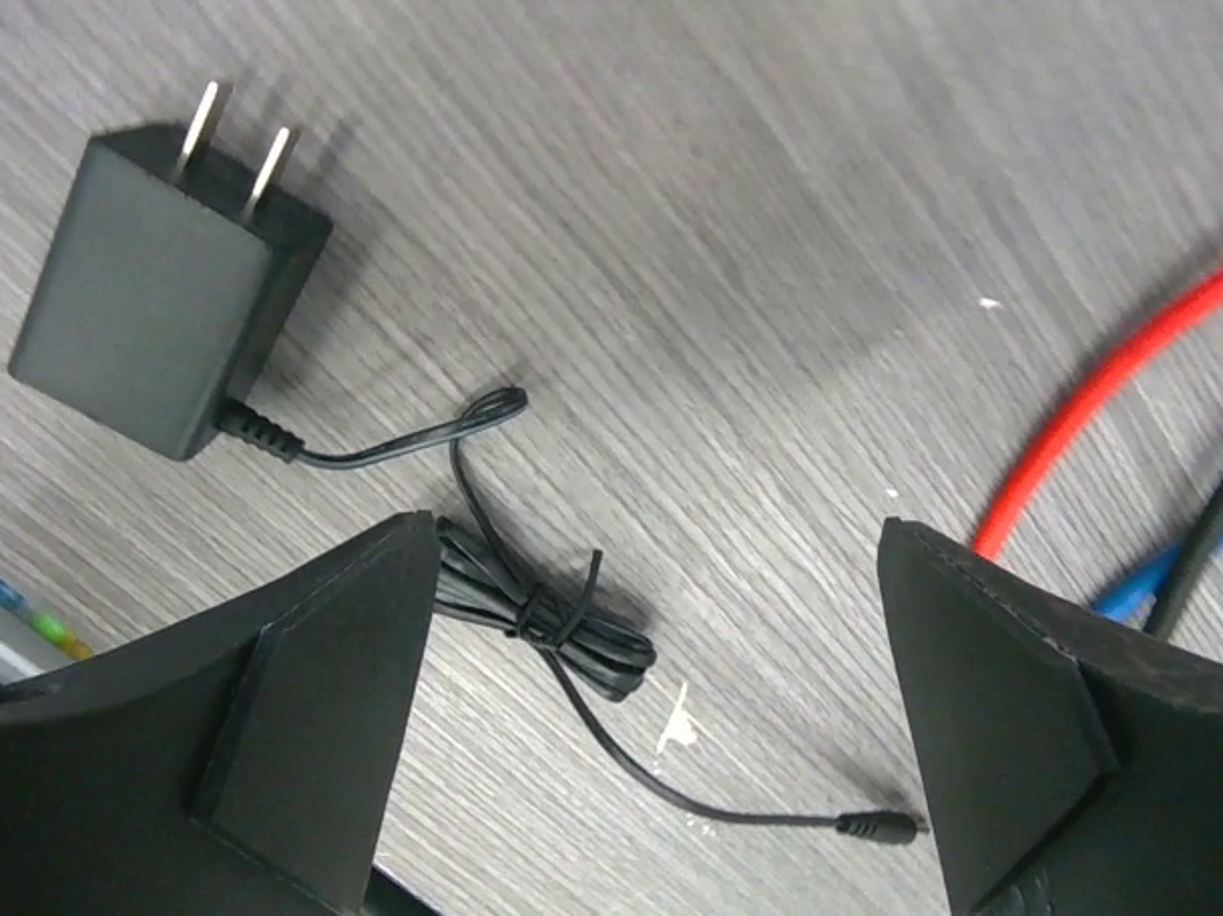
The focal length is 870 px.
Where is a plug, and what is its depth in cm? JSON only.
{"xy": [189, 244], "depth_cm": 14.3}
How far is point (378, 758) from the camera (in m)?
0.122
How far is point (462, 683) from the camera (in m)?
0.215
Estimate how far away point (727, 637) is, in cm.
20.8
